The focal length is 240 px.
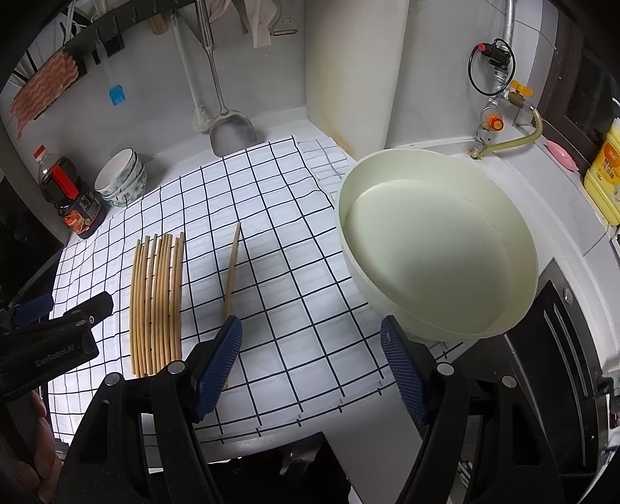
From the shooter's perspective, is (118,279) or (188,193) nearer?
(118,279)

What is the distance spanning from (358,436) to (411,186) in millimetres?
359

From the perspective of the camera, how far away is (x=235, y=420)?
21.1 cm

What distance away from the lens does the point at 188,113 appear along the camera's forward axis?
1.285ft

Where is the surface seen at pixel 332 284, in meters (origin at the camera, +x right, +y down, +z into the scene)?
(0.026, 0.025, 0.295)

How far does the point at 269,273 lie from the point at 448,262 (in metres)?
0.239

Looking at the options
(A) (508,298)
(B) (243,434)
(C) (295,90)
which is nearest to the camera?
(B) (243,434)

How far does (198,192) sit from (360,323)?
1.168 ft

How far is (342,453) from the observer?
0.637ft

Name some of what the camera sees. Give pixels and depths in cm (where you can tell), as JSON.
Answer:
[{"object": "yellow oil bottle", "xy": [605, 175]}, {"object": "cream basin", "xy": [438, 248], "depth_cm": 29.0}]

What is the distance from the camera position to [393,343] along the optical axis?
0.098 m

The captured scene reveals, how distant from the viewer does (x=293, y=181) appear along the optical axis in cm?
39.1

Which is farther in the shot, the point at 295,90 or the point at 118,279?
the point at 295,90

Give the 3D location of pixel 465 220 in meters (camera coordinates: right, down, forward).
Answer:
(0.241, -0.068, 0.311)

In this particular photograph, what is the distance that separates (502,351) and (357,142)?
1.371 feet

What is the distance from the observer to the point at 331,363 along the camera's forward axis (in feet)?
0.805

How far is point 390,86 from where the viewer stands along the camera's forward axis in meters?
0.253

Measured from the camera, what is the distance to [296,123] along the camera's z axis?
1.690 ft
